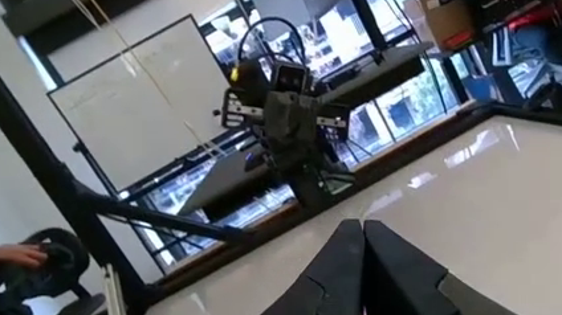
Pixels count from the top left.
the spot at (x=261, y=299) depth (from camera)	58 cm.
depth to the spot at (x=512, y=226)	42 cm.
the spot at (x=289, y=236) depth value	76 cm.
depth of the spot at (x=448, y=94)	279 cm.
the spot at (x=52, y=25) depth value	361 cm.
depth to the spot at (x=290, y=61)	63 cm.
